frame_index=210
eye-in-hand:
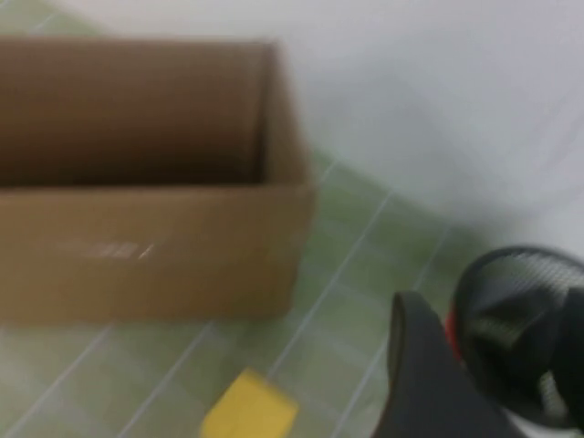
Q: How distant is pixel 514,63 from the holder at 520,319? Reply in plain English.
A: A straight line from the holder at 520,319 to pixel 514,63 would be 13.3 centimetres long.
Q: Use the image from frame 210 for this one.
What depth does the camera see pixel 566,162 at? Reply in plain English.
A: Measured from the camera, pixel 566,162 is 31.2 centimetres away.
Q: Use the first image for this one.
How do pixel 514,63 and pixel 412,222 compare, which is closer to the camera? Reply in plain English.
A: Between pixel 412,222 and pixel 514,63, the nearer to the camera turns out to be pixel 514,63.
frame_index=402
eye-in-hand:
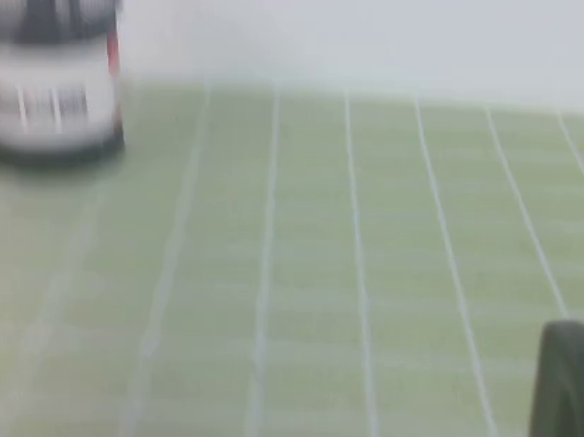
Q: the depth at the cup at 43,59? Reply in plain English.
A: The camera is separated from the cup at 43,59 by 44.2 centimetres.
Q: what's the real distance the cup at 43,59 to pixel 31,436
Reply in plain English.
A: Straight-line distance, the cup at 43,59 to pixel 31,436: 21.7 centimetres.
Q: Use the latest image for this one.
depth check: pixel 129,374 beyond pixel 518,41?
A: No
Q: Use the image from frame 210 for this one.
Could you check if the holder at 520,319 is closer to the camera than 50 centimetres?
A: Yes
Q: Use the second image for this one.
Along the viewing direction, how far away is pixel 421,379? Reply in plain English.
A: Relative to the camera, pixel 421,379 sits at a depth of 34.9 centimetres.
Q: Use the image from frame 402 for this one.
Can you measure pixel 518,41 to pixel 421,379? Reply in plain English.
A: Pixel 421,379 lies at a distance from pixel 518,41 of about 31.4 centimetres.
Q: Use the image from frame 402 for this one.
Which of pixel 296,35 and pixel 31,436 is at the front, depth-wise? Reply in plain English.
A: Of pixel 296,35 and pixel 31,436, the camera is closer to pixel 31,436.
